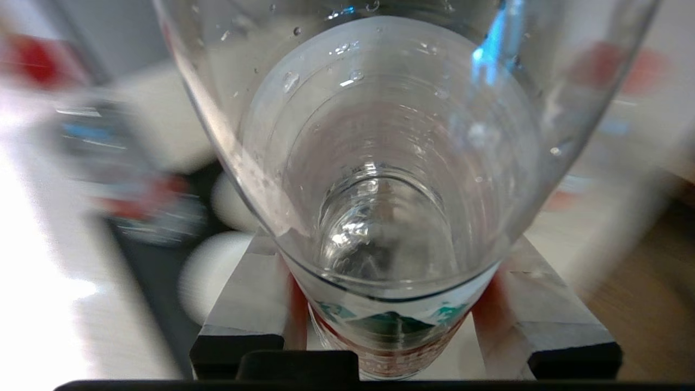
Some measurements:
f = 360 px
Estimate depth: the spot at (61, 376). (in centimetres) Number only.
33.1

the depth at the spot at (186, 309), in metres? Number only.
0.367

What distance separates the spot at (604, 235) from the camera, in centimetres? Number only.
42.4

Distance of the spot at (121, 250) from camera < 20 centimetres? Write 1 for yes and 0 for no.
0

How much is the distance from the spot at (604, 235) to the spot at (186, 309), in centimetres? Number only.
48.4

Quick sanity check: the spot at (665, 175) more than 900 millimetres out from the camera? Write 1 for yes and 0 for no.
0

